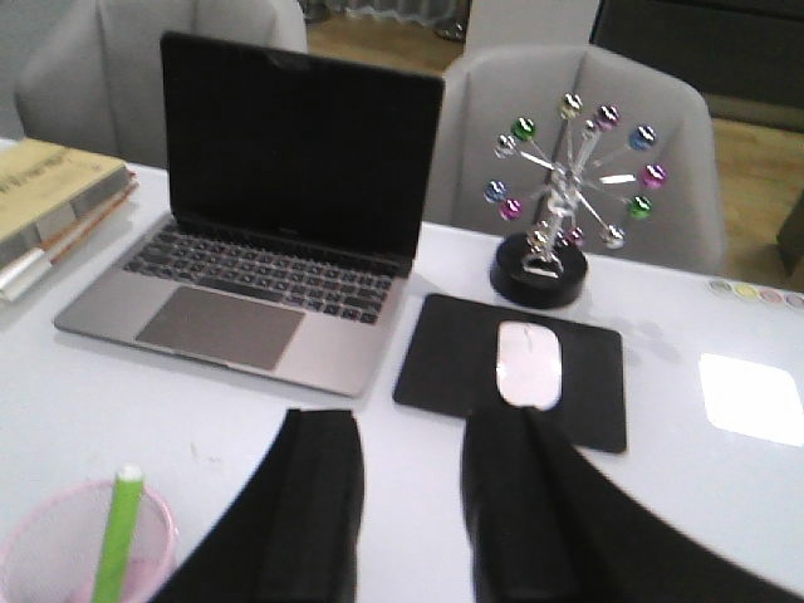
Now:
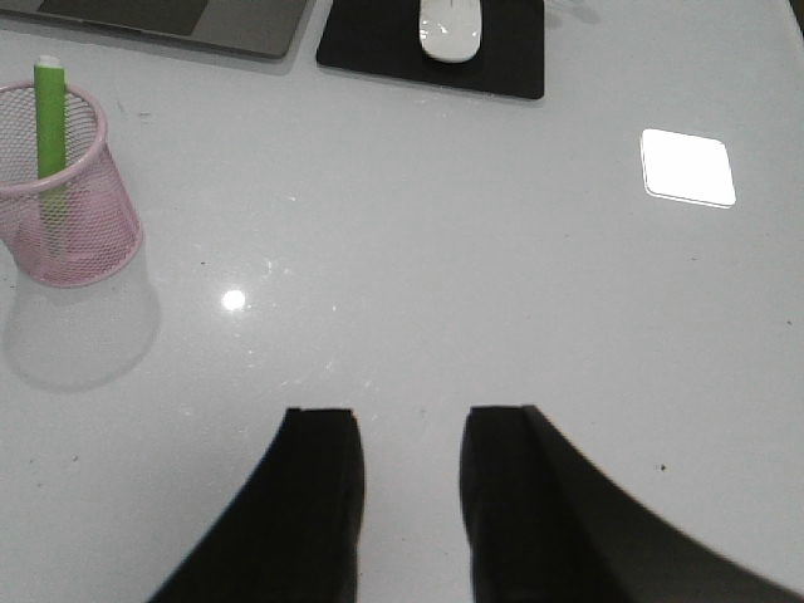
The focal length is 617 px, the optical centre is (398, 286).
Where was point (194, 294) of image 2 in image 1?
out of view
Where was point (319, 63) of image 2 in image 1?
[395, 401]
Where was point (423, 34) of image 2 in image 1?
[501, 377]
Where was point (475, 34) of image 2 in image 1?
[555, 381]
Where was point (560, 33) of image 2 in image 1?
[641, 374]
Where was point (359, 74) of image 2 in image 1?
[435, 417]
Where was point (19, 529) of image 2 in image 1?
out of view
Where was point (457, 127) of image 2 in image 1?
hidden
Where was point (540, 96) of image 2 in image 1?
[623, 449]
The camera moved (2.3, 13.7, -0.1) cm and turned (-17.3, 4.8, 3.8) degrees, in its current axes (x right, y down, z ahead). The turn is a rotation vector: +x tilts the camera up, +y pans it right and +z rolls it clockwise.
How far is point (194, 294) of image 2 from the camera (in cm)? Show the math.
Match in image 1: out of view, so can't triangulate
Depth by eye ≈ 41.6 cm
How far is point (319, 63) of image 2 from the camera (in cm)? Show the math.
Match in image 1: (395, 401)
Lens distortion: small
Without the rotation = (395, 401) rotated by (17.3, -4.8, -3.8) degrees = (345, 215)
Parallax in y = 215 − 63 = 152 px
Pixels from centre = 215 − 286 = -71 px
Depth = (focal length × move down − pixels from centre × move ahead) ÷ parallax = (617 × 13.7 − (-71) × (-0.1)) ÷ 152 = (8452.9 − 7.1) ÷ 152 = 8445.8 ÷ 152 = 55.6 cm
